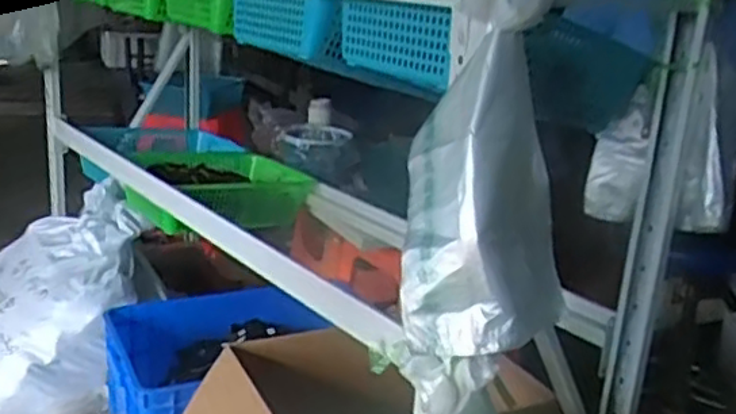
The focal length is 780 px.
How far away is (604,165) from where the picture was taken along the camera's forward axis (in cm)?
115.5

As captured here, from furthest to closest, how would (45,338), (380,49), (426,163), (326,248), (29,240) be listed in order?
(326,248) > (29,240) > (45,338) > (380,49) > (426,163)

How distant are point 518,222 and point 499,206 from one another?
0.196 feet

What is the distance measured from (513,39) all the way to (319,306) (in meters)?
0.463

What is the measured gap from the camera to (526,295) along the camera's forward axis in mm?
819

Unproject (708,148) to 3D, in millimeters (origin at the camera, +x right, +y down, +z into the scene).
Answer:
(458, -79, 1046)

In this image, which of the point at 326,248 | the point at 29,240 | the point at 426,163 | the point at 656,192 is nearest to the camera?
the point at 426,163

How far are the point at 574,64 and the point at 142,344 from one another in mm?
1078

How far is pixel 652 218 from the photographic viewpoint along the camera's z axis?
1.115 meters

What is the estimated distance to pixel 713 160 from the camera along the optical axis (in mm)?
1049

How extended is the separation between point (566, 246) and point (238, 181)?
80.1 centimetres

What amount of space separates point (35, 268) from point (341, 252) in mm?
844

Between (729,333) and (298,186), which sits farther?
(729,333)

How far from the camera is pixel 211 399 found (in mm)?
1154

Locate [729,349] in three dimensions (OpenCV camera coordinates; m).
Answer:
(0.997, 0.393, 2.141)

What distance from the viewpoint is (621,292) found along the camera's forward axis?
1.169 m

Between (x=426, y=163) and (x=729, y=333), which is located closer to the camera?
(x=426, y=163)

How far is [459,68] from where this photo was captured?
2.632ft

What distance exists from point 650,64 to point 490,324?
0.497 meters

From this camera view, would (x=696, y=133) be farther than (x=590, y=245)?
No

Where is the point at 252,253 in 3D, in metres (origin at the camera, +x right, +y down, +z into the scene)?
(-0.174, 0.070, 1.170)

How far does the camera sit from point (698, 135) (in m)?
1.057

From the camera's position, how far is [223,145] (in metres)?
2.130
